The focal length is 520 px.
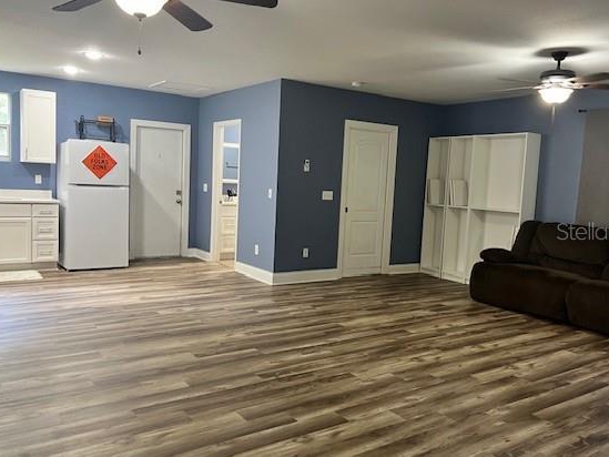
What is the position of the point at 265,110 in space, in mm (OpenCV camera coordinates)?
(-481, -1464, 6461)

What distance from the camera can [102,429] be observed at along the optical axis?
2673mm

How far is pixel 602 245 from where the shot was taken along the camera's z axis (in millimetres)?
5478

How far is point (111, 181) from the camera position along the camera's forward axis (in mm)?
6682

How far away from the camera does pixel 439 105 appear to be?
7.64 metres

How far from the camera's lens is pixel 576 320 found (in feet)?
16.3

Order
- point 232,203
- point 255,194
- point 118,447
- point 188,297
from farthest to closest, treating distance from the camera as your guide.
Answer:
point 232,203 > point 255,194 > point 188,297 > point 118,447

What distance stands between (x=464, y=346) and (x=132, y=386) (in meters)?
2.61

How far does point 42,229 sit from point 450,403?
5.44 metres

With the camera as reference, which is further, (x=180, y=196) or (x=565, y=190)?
(x=180, y=196)

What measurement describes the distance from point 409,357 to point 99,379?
220 cm

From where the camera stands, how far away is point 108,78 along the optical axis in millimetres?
6680

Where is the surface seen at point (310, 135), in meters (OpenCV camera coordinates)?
(0.07, -1.15, 6.45)

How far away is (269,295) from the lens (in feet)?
18.9

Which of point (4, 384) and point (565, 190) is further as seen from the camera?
point (565, 190)

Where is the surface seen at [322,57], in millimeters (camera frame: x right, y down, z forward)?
(168, -1623, 4940)

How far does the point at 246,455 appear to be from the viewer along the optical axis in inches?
97.9

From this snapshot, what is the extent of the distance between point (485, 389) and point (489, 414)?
0.37 metres

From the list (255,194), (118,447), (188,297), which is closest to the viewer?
(118,447)

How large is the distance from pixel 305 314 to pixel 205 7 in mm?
2863

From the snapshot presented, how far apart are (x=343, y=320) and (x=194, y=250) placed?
3.92 m

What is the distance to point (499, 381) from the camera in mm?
3577
